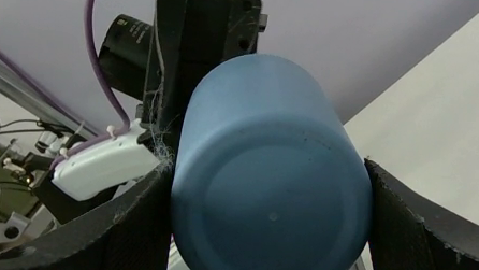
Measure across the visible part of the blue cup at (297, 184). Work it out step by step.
Actual size ≈ 5.8 cm
Edges: (175, 167), (372, 195)
Size in pixels = sqrt((372 - 175)^2 + (195 - 167)^2) = 199 px
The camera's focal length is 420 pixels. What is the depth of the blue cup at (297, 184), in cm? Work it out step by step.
Depth = focal length * actual size / size in pixels = 420 * 5.8 / 199 = 12.2 cm
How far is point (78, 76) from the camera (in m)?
0.774
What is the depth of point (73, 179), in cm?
50.8
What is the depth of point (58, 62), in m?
0.756
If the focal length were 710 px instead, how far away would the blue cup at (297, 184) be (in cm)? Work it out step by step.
Depth = focal length * actual size / size in pixels = 710 * 5.8 / 199 = 20.7 cm
